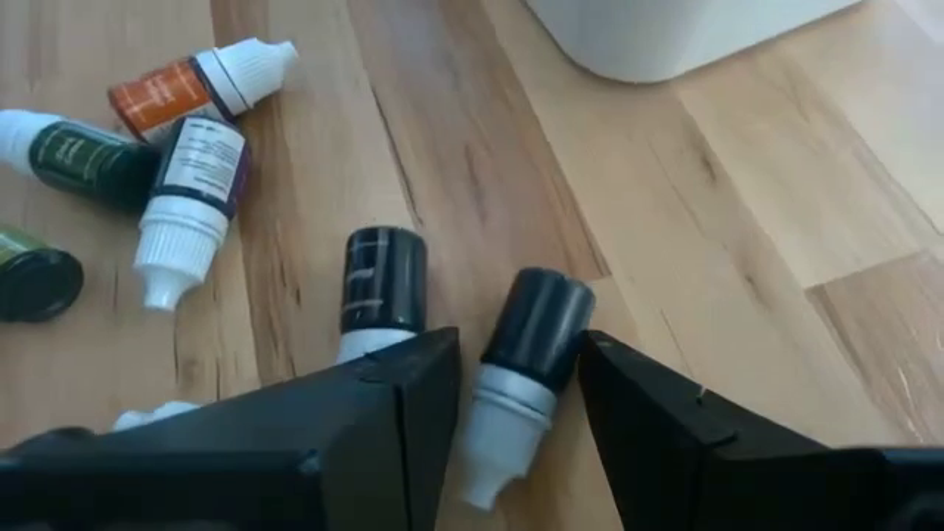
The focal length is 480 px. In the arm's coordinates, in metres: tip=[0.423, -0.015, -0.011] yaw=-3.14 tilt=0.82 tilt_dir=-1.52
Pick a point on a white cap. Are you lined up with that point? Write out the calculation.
White cap: at (506, 424)
Spot straight below the gripper: (527, 348)
Error right in the image ≈ -0.005 m
Error up in the image ≈ -0.018 m
Image right, in the arm's axes = (cos(yaw), sin(yaw)) = (cos(-3.14), sin(-3.14)) = (-1.000, -0.002)
Image up, in the arm's axes = (-sin(yaw), cos(yaw)) = (0.002, -1.000)
Move = error right × image right + error up × image up = -0.005 × (-1.000, -0.002) + (-0.018) × (0.002, -1.000) = (0.005, 0.018) m
New position = tip + move = (0.423, -0.015) + (0.005, 0.018) = (0.428, 0.003) m
Distance to move = √(0.005² + 0.018²) = 0.019 m
Lined up (within 0.02 m)? 0.019 < 0.02, so yes
